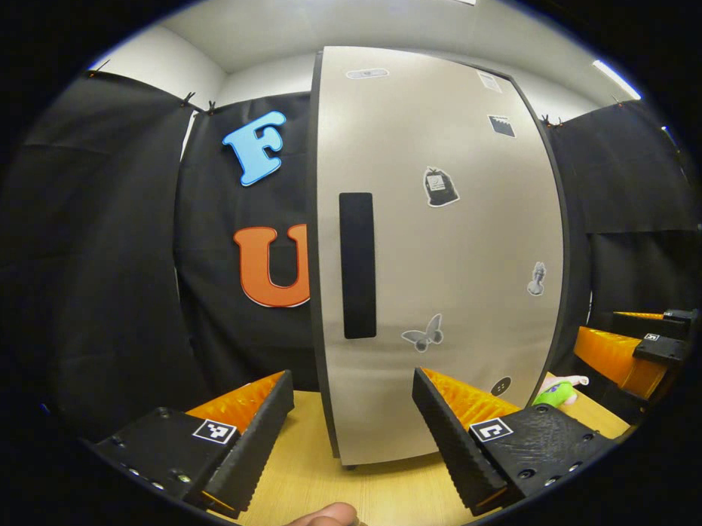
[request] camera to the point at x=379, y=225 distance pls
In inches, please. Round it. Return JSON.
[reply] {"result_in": 10}
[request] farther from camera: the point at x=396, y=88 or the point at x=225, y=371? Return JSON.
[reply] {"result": "point at x=225, y=371"}
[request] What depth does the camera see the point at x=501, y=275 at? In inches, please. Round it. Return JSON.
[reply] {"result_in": 10}
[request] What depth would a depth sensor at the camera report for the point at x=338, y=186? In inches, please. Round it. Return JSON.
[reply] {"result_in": 10}
